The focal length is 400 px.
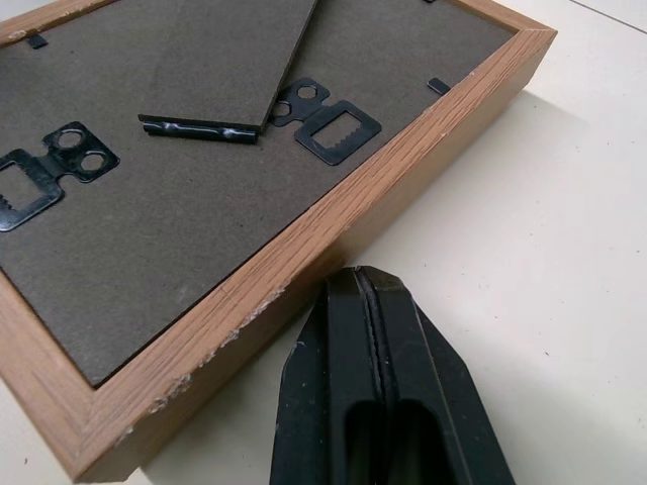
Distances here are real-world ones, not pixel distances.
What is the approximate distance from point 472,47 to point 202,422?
0.13m

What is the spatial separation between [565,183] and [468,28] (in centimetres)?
6.1

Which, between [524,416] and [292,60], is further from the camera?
[292,60]

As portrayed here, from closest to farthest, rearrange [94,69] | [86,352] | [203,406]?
[86,352] → [203,406] → [94,69]

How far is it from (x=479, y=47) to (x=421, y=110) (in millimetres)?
38

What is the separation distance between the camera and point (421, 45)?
4.83 inches

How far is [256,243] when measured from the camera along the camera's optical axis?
0.08 metres

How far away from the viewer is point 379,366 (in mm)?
63

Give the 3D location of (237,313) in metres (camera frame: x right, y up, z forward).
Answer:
(-0.015, -0.013, 0.073)

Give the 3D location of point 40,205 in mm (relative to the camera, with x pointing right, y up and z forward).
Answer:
(-61, 8, 85)

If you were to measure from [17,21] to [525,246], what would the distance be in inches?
6.76

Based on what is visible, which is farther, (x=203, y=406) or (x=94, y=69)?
(x=94, y=69)

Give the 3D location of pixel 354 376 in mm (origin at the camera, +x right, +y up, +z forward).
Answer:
(5, -20, 60)

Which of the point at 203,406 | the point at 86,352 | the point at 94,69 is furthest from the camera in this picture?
the point at 94,69

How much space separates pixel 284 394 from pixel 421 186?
0.07 meters

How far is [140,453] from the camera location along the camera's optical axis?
71 mm

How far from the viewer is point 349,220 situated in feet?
0.28

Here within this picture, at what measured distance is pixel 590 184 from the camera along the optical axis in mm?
133

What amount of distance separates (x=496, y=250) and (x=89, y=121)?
12.0 cm

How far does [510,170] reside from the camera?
0.441ft

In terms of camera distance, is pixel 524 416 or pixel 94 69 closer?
pixel 524 416

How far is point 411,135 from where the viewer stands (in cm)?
10.1

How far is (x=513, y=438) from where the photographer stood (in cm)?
9.0
